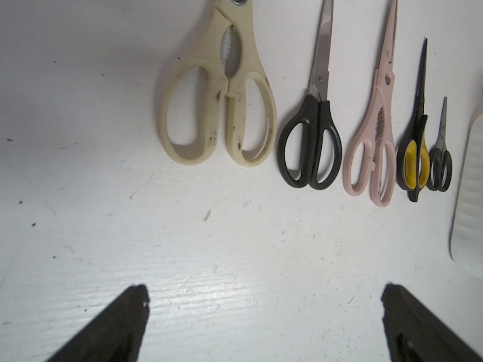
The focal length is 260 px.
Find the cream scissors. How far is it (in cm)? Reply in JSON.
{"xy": [233, 0], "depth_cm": 17.4}
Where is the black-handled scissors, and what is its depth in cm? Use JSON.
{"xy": [313, 116], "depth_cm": 21.9}
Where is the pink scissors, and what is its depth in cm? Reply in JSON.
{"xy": [375, 131], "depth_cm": 27.0}
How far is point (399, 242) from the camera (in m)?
0.31
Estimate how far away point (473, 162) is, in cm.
37.5
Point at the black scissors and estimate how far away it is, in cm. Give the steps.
Location: (439, 179)
Edge pixels: (438, 190), (445, 96)
Size in the image = √((445 − 438)² + (190 − 96)²) = 94 px
True size ≈ 11.8 cm
Depth = focal length × true size / size in the image = 260 × 11.8 / 94 = 32.6 cm
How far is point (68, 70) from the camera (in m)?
0.14
